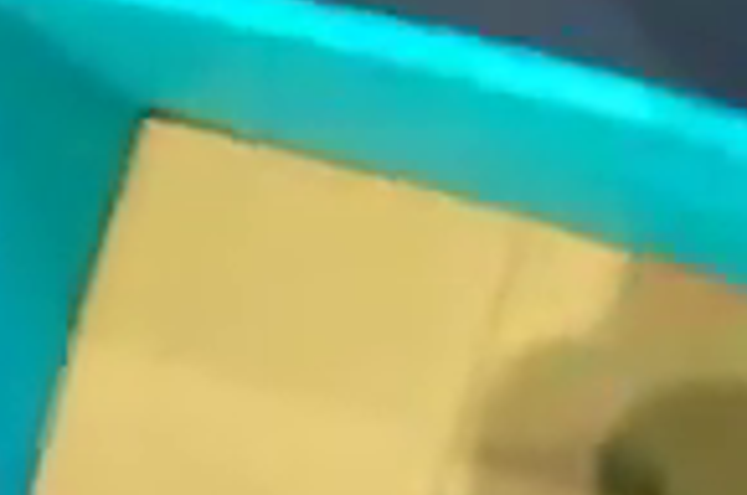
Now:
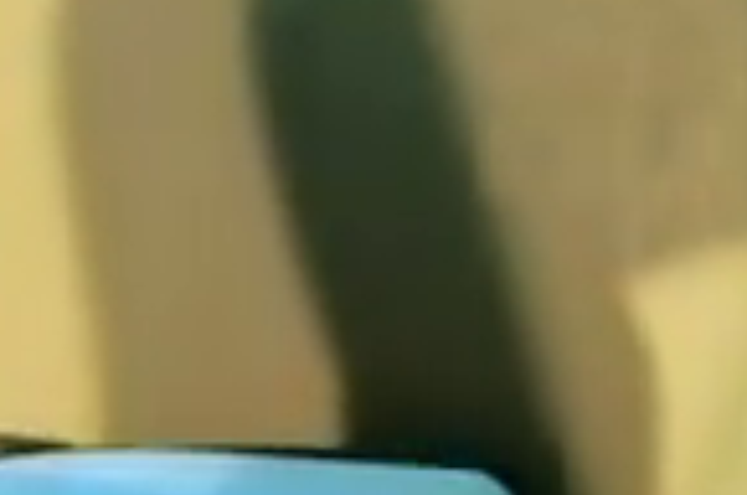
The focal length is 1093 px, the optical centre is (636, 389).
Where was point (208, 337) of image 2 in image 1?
out of view
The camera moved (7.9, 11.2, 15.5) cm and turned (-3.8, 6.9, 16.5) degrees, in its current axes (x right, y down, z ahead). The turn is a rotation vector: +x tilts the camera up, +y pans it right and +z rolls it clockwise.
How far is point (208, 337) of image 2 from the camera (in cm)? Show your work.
In image 1: out of view, so can't triangulate
Depth ≈ 19.1 cm
